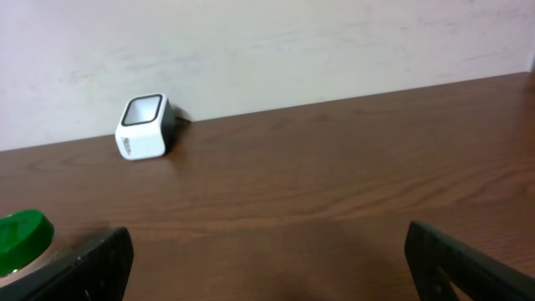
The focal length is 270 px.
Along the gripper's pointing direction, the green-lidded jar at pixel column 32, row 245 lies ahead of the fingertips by 11.3cm.
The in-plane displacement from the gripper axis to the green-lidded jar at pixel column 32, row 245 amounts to 21.3cm to the left and 11.0cm down.
